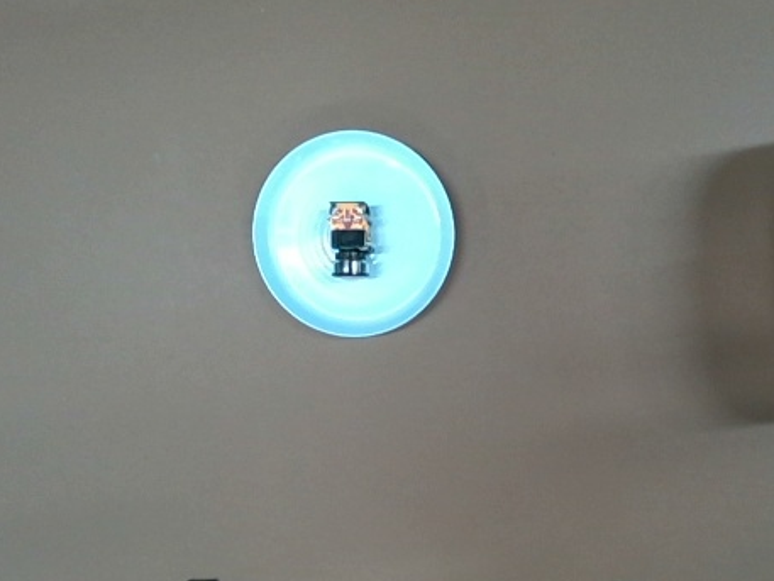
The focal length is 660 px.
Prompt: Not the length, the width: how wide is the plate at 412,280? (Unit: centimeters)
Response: My estimate is 18.5 cm.

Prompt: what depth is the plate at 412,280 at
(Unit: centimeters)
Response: 60.9 cm.

